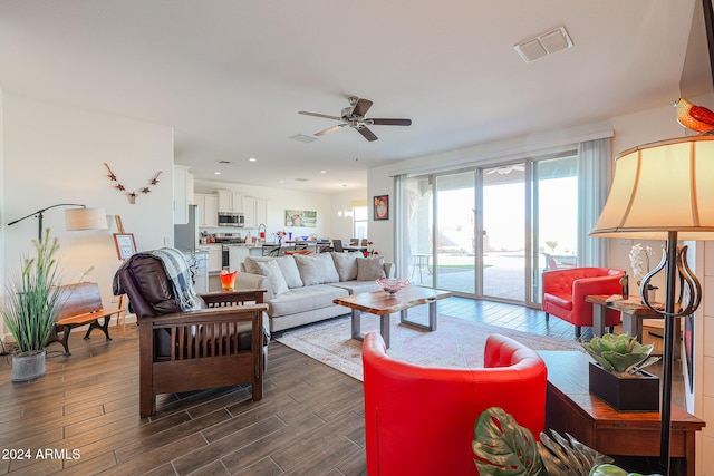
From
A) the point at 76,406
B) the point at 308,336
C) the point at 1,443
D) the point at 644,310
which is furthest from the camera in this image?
the point at 308,336

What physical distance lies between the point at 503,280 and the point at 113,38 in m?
5.66

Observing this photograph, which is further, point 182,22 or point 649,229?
point 182,22

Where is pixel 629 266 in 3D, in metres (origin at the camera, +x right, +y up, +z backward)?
(3.45, -0.37, -3.87)

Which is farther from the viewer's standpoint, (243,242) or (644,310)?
(243,242)

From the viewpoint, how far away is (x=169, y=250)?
228 cm

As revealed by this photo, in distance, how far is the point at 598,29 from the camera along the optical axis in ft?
7.23

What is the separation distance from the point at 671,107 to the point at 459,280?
3.62 metres

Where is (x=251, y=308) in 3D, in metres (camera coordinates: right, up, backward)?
(-0.72, -0.48, -2.08)

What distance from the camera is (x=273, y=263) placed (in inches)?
152

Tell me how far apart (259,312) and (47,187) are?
3.27 m

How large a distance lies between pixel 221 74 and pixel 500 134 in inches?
151

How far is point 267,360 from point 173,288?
1.00 m

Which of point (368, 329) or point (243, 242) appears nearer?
point (368, 329)

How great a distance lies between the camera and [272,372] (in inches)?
99.5

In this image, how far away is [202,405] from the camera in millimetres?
2066

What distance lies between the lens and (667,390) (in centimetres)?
81

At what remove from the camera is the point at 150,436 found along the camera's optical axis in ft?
5.71

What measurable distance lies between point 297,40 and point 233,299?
2200 millimetres

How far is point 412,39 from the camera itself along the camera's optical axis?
2.33m

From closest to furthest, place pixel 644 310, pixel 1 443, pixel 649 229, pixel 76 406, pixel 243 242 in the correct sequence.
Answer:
pixel 649 229
pixel 1 443
pixel 76 406
pixel 644 310
pixel 243 242

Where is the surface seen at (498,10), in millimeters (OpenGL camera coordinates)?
(930, 1500, -2014)

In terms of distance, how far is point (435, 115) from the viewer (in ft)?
12.6
